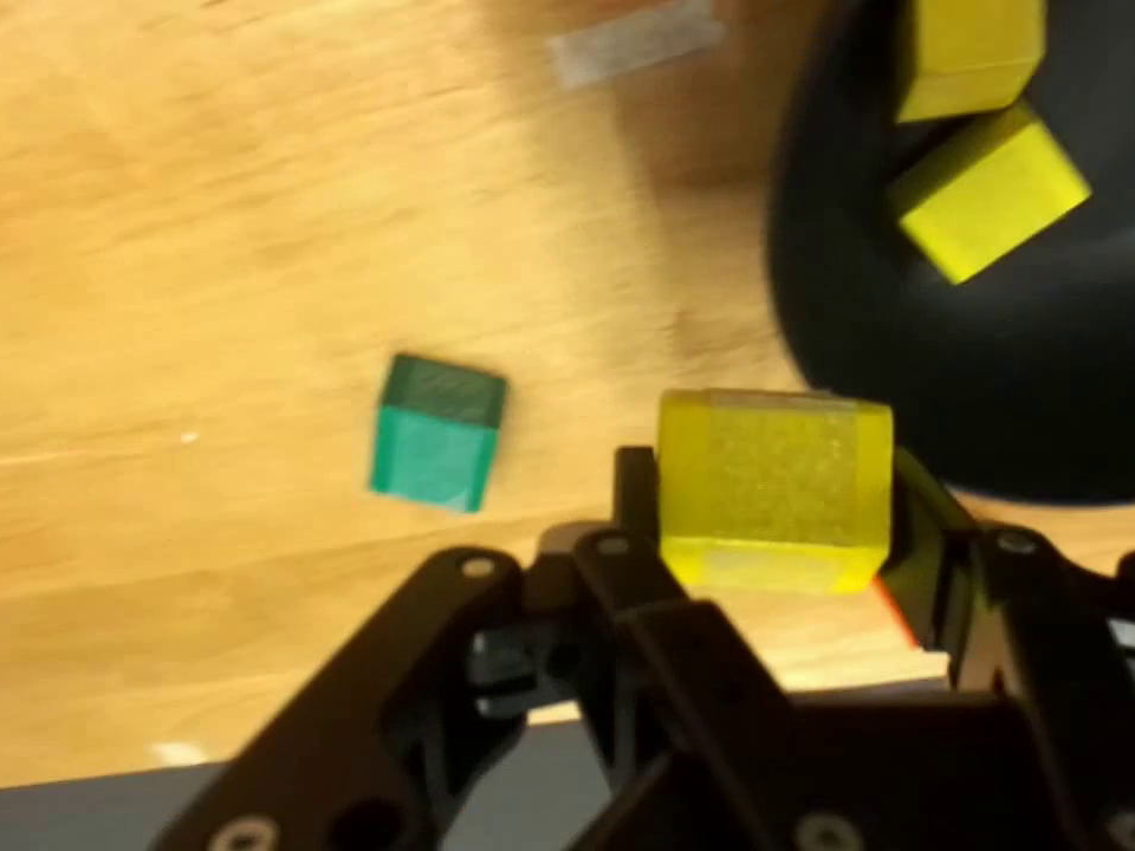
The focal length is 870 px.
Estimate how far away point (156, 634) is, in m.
0.391
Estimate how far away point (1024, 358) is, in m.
0.251
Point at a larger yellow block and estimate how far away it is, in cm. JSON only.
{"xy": [971, 39], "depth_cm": 18.3}
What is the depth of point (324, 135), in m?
0.231
